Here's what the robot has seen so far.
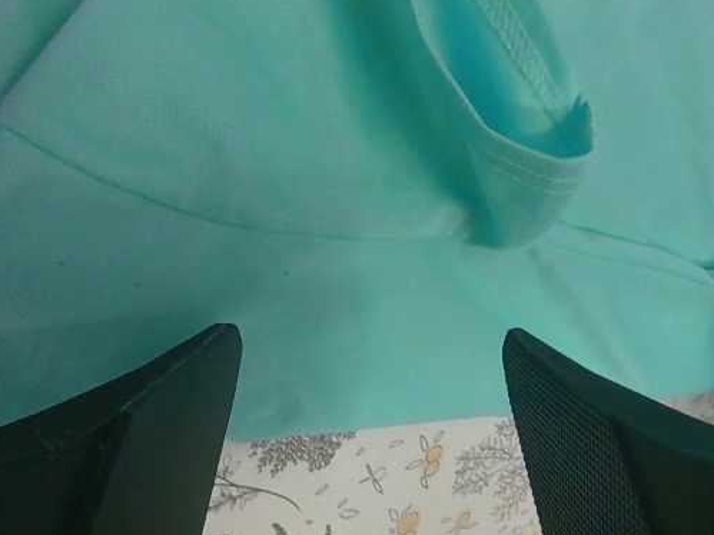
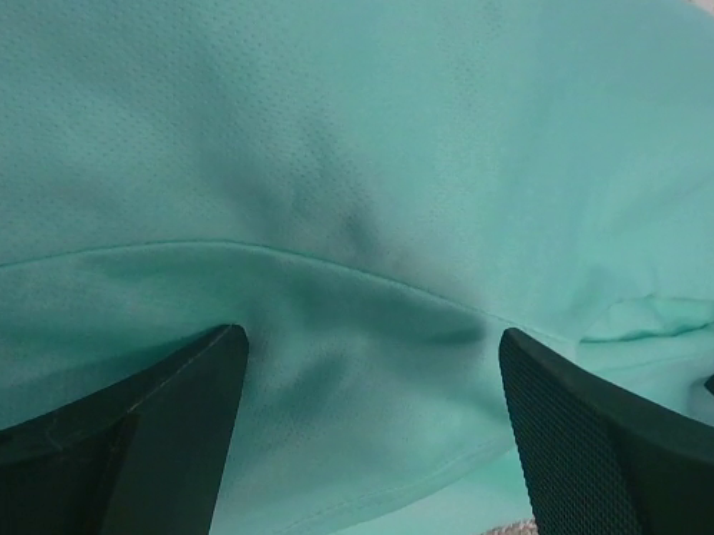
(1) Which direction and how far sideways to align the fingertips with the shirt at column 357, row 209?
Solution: 0.003 m to the left
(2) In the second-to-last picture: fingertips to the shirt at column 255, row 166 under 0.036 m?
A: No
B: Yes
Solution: A
